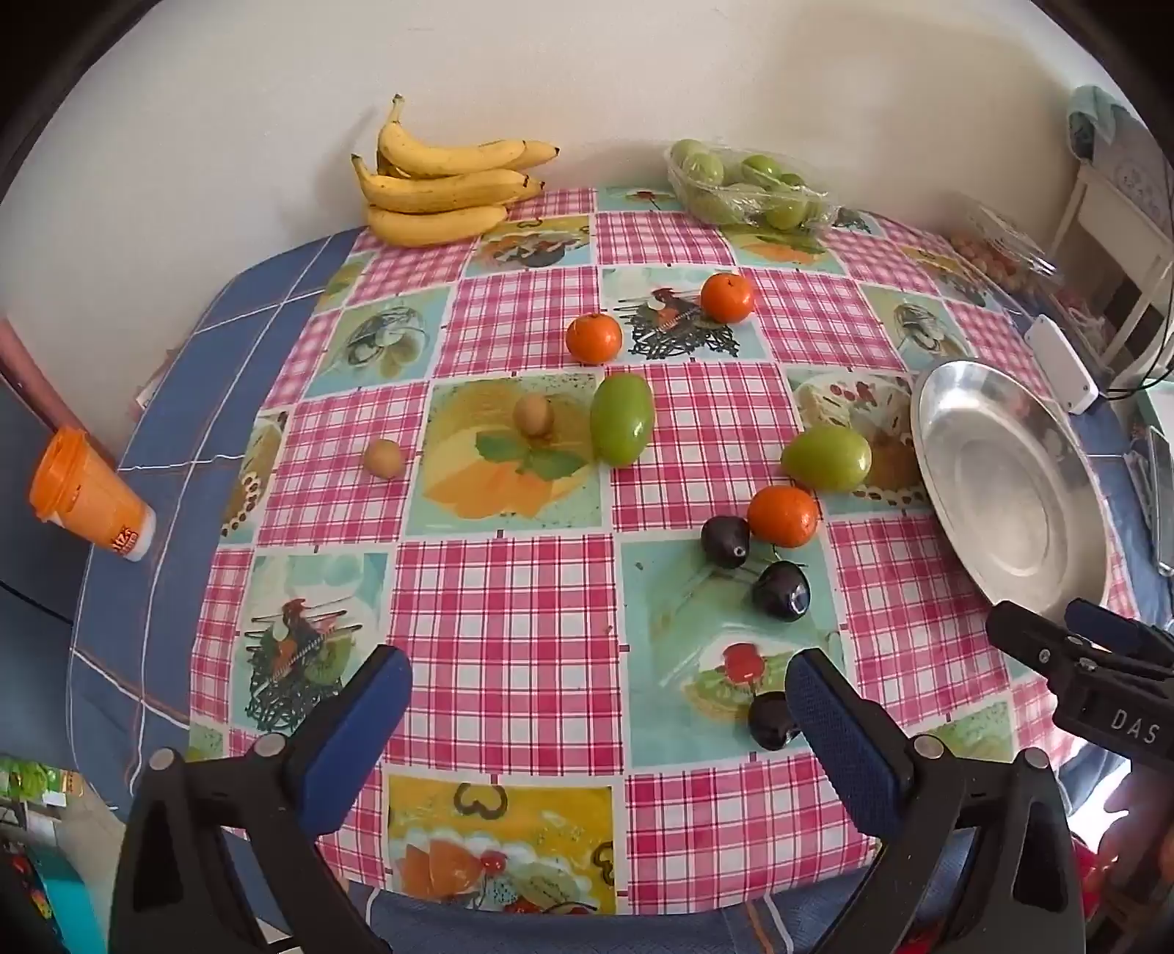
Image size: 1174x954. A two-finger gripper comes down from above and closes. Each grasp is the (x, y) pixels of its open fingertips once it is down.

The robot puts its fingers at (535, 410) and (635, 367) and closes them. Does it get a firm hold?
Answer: No

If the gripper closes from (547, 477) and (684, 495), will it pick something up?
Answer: No

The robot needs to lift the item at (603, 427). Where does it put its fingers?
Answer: [[574, 431], [671, 430]]

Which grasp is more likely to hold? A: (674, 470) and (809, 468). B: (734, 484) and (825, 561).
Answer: B

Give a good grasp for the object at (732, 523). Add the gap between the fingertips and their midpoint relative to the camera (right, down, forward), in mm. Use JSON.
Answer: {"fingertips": [[679, 550], [823, 522]], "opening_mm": 85, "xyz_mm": [85, 10, 228]}

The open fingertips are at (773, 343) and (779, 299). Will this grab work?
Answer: No

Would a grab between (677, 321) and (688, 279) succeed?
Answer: No

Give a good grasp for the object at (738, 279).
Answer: [[691, 286], [760, 332]]

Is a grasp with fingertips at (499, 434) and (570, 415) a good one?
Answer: Yes

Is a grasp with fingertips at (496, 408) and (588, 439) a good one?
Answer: No

